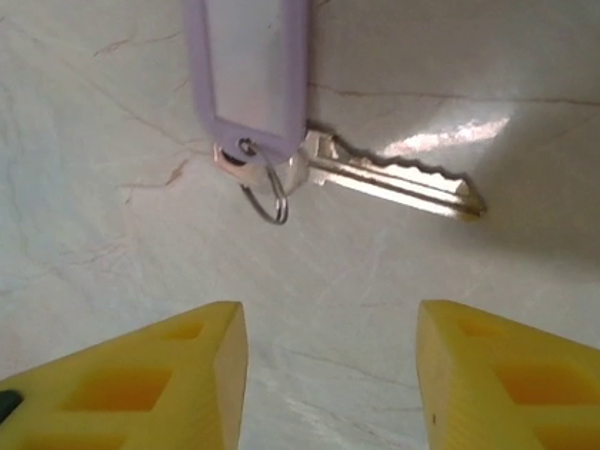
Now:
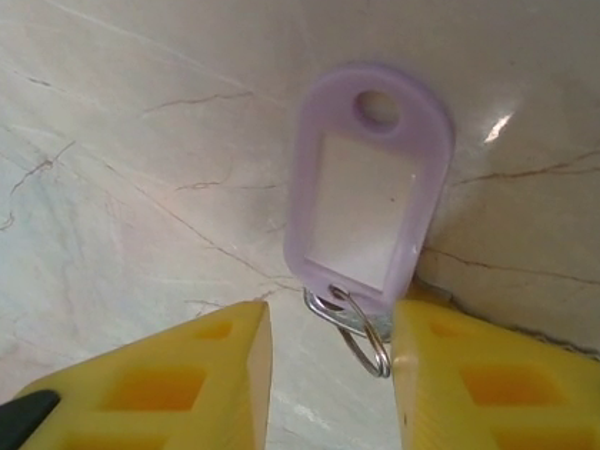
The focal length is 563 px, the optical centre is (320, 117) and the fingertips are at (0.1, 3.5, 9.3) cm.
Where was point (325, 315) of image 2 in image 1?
[235, 177]
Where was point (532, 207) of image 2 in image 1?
[386, 19]
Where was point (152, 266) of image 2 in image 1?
[83, 150]
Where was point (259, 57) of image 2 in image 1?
out of view
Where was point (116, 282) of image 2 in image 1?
[55, 176]
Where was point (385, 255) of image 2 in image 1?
[276, 96]
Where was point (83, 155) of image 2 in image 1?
[12, 30]
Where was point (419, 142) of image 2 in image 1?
out of view
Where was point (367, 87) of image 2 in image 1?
out of view
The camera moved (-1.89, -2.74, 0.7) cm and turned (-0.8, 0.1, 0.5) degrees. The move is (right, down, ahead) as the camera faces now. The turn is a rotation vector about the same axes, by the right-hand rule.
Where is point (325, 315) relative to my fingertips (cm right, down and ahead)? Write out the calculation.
Same point in image 1: (235, 177)
Lens distortion: small
Without the rotation = (235, 177) rotated by (0.8, -0.1, -0.5) degrees = (235, 170)
Parallax in y = 170 − 315 = -145 px
Pixels from centre = 170 − 117 = 53 px
Depth = (focal length × move down − pixels from centre × move ahead) / parallax = (563 × (-2.74) − 53 × 0.7) / (-145) = (-1542.62 − 37.1) / (-145) = -1579.72 / (-145) = 10.9 cm
Right of the camera = (x − centre x) × depth / focal length = (325 − 320) × 10.9 / 563 = 0.1 cm
Down from the camera = (y − centre y) × depth / focal length = (315 − 117) × 10.9 / 563 = 3.8 cm
From the fingertips = (right, down, depth) − fingertips = (0.1, 3.8, 10.9) − (0.1, 3.5, 9.3) = (0.0, 0.3, 1.6) cm
Between the fingers? maybe
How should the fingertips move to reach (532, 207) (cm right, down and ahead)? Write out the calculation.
Same point in image 1: (386, 19)
Lens distortion: small
Without the rotation = (386, 19) rotated by (0.8, -0.1, -0.5) degrees = (384, 10)
Parallax in y = 10 − 207 = -197 px
Pixels from centre = 10 − 117 = -107 px
Depth = (focal length × move down − pixels from centre × move ahead) / parallax = (563 × (-2.74) − (-107) × 0.7) / (-197) = (-1542.62 − (-74.9)) / (-197) = -1467.72 / (-197) = 7.5 cm
Right of the camera = (x − centre x) × depth / focal length = (532 − 320) × 7.5 / 563 = 2.8 cm
Down from the camera = (y − centre y) × depth / focal length = (207 − 117) × 7.5 / 563 = 1.2 cm
From the fingertips = (right, down, depth) − fingertips = (2.8, 1.2, 7.5) − (0.1, 3.5, 9.3) = (2.7, -2.3, -1.8) cm
Between the fingers? no
